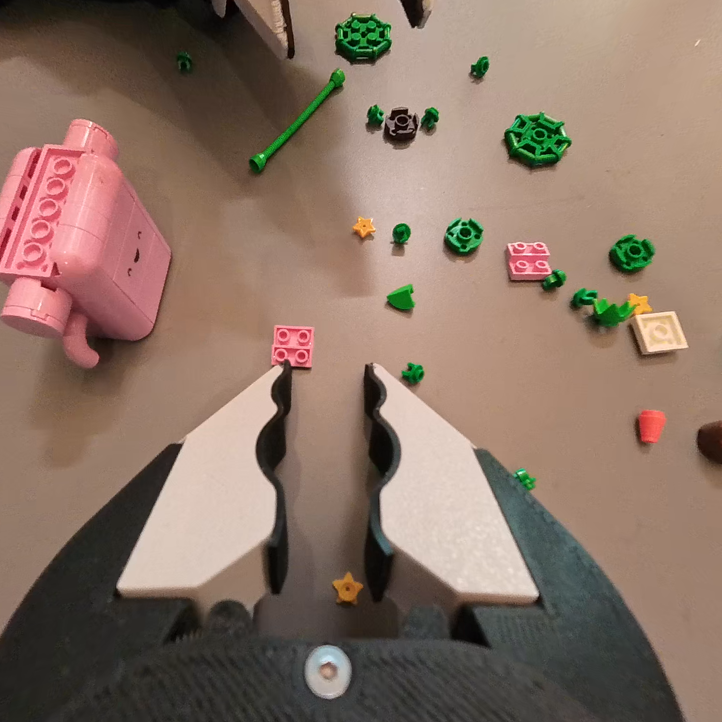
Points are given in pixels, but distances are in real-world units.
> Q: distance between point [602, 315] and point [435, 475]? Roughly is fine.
12 centimeters
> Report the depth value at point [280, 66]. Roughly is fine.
22 centimeters
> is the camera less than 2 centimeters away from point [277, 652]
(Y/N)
N
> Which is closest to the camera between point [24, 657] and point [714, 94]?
point [24, 657]
